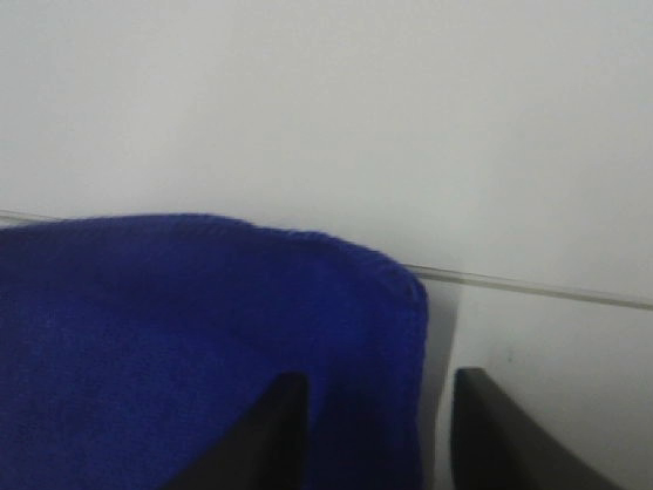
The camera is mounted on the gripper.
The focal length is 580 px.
**Question:** The towel at x=177, y=353 closer than 3 centimeters to the fingertips?
**Answer:** no

